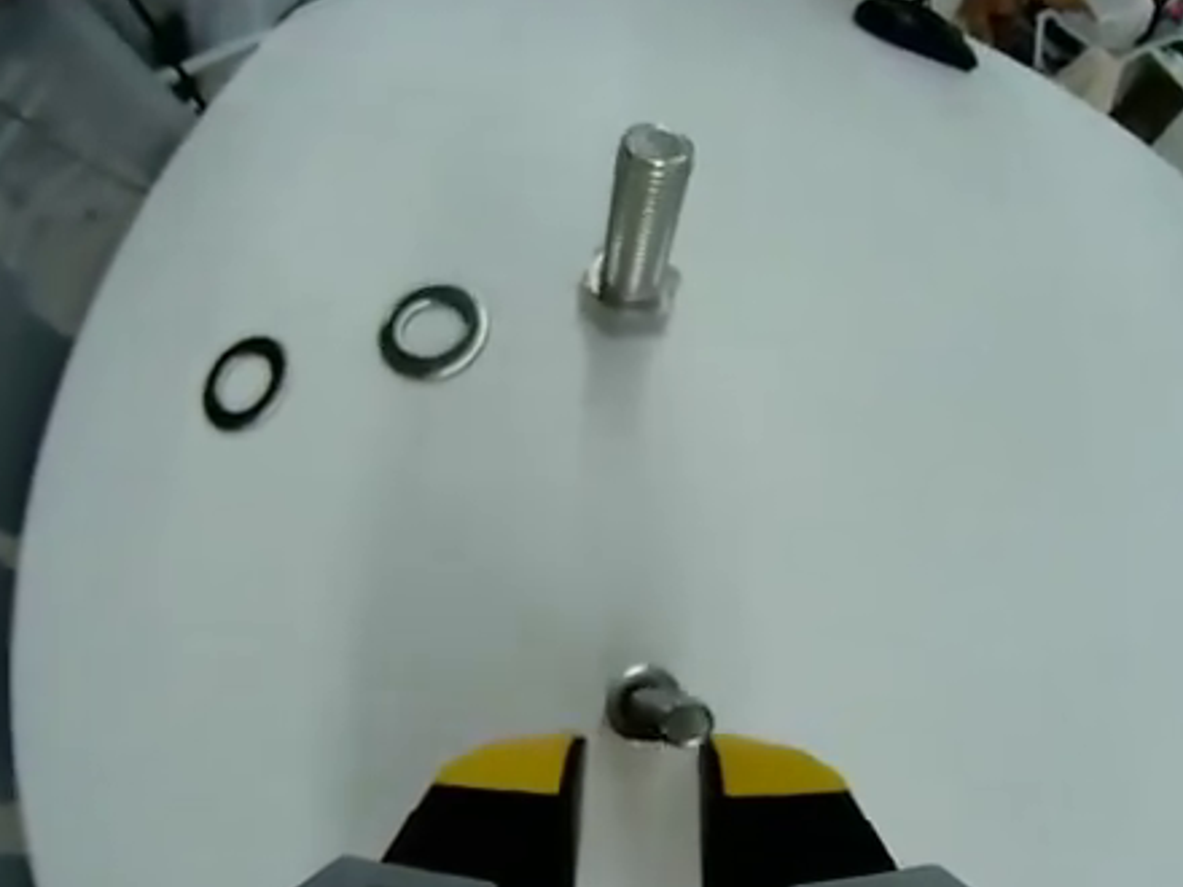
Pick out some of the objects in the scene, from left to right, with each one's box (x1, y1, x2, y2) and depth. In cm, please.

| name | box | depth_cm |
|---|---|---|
| black rubber ring | [202, 336, 285, 433] | 15.4 |
| black rubber ring | [379, 285, 487, 379] | 17.4 |
| silver metal bolt | [581, 124, 694, 333] | 16.2 |

